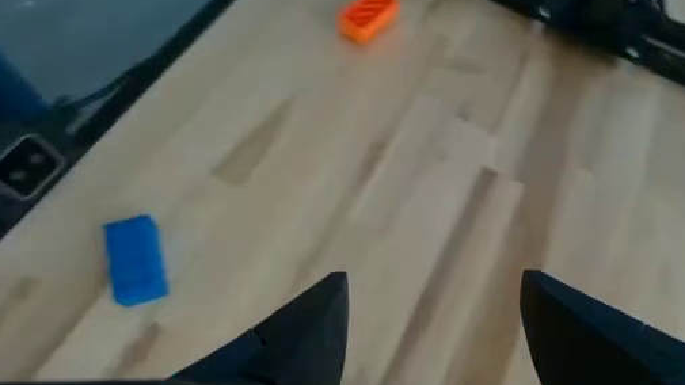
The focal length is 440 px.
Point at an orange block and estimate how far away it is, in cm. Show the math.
Position in the image: (366, 16)
Opposite edges: (357, 1), (381, 29)
Size in pixels = √((381 - 357)² + (29 - 1)²) = 37 px
Physical size ≈ 3.9 cm
Distance from the camera = focal length × physical size / size in pixels = 440 × 3.9 / 37 = 46.4 cm
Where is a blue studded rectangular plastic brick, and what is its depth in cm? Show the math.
Position in the image: (137, 273)
Opposite edges: (128, 220), (142, 303)
Size in pixels = √((142 - 128)² + (303 - 220)²) = 84 px
Physical size ≈ 6.5 cm
Distance from the camera = focal length × physical size / size in pixels = 440 × 6.5 / 84 = 34.0 cm
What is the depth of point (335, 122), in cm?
42.9
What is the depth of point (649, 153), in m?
0.47
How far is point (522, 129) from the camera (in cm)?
45.6
